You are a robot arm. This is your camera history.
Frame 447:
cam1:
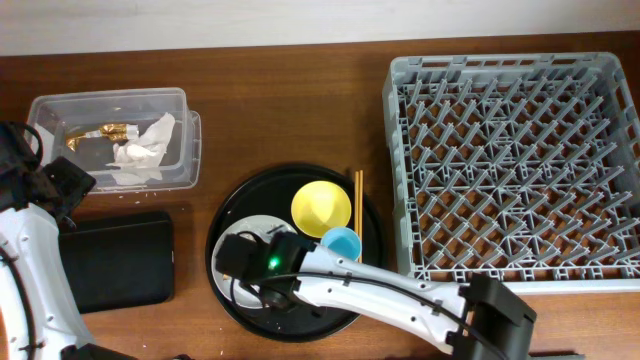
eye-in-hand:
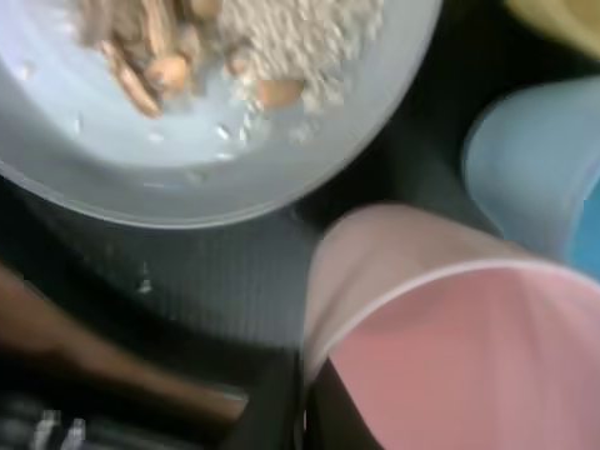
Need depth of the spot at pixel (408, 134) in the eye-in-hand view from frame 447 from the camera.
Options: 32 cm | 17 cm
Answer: 17 cm
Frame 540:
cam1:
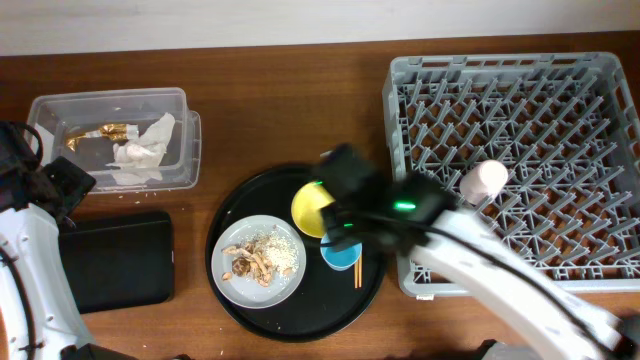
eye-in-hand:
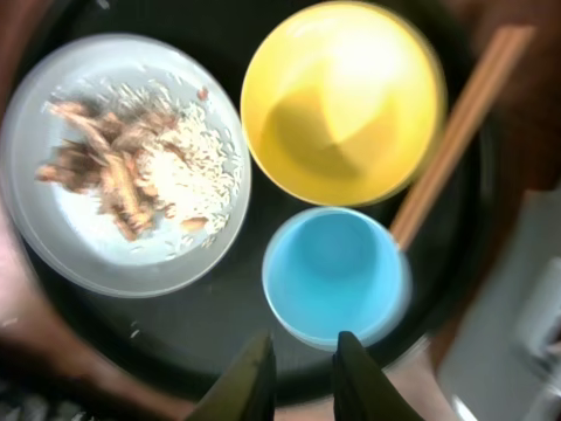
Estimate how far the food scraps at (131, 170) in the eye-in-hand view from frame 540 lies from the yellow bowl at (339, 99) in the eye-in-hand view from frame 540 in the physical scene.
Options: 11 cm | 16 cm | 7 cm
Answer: 16 cm
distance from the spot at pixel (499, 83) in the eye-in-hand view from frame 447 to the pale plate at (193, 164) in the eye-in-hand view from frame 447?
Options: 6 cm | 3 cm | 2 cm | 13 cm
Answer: 13 cm
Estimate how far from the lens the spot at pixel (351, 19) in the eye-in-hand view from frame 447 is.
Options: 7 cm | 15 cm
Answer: 15 cm
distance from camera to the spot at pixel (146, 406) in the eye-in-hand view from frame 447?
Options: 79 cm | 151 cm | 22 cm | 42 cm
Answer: 22 cm
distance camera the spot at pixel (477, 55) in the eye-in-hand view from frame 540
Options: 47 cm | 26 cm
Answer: 26 cm
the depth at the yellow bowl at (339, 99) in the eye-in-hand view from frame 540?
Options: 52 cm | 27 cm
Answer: 27 cm
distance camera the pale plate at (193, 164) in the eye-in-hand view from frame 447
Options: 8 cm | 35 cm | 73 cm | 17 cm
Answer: 17 cm
